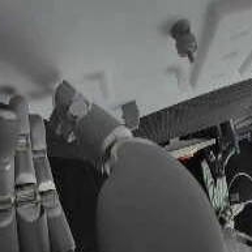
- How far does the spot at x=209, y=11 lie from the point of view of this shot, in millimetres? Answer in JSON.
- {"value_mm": 103}
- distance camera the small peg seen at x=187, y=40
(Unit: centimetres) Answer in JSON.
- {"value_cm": 10.6}
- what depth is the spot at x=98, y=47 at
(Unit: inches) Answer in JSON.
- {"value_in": 4.3}
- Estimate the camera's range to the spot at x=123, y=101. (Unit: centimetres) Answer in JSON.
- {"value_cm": 20.0}
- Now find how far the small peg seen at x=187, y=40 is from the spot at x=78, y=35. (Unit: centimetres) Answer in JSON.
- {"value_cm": 6.6}
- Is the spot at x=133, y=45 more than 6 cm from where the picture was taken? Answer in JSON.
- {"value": true}
